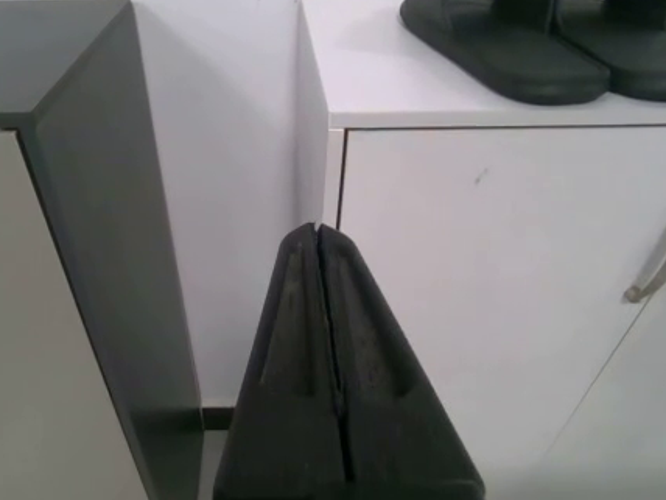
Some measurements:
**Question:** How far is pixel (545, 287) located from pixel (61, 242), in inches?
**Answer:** 12.7

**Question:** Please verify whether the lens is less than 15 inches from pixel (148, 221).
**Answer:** no

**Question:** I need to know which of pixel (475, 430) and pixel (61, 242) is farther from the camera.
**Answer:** pixel (475, 430)

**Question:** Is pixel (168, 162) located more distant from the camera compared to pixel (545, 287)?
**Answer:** yes

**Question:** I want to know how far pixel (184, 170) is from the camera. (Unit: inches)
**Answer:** 21.7

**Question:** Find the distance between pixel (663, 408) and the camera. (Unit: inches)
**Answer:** 18.8

